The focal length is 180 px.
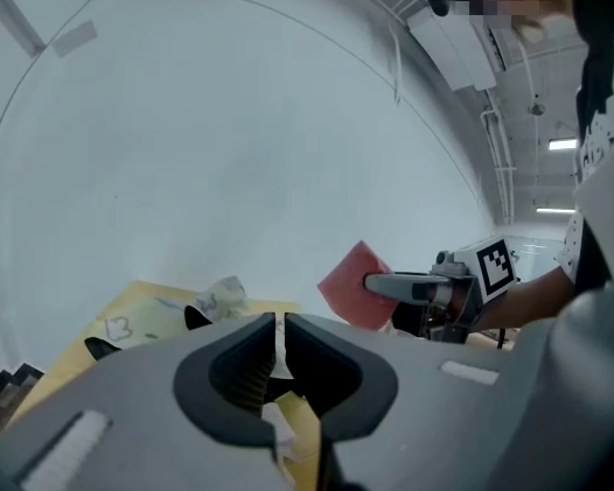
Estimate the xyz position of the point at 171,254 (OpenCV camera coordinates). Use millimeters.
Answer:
(-431, 40, 466)

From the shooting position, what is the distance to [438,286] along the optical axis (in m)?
0.19

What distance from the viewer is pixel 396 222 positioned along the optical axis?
1.00 m

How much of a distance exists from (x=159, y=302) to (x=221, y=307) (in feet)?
0.32

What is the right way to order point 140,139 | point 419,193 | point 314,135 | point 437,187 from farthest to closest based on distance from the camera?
1. point 437,187
2. point 419,193
3. point 314,135
4. point 140,139

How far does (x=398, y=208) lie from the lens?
99.8cm

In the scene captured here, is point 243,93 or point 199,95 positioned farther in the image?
point 243,93

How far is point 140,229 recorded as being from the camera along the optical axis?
1.322ft

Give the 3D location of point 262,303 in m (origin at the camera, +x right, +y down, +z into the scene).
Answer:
(-0.158, 0.215, 0.615)

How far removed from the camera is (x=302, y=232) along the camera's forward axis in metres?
0.69

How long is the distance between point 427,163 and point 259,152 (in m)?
1.30

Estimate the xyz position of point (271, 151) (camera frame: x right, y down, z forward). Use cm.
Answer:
(-12.4, -34.6, 57.7)

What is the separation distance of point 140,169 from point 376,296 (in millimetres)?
686

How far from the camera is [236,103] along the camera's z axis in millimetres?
479

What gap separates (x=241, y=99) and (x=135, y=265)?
27.18 inches

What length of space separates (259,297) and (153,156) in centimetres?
62.1

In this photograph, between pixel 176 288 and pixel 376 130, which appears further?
pixel 376 130

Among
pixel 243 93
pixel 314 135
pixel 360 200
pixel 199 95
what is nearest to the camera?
pixel 199 95

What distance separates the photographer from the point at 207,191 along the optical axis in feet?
1.62

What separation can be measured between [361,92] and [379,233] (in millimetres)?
790

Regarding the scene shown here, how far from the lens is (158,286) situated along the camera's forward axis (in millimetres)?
445

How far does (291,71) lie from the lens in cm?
55.2

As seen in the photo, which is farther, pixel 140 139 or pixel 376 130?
pixel 376 130
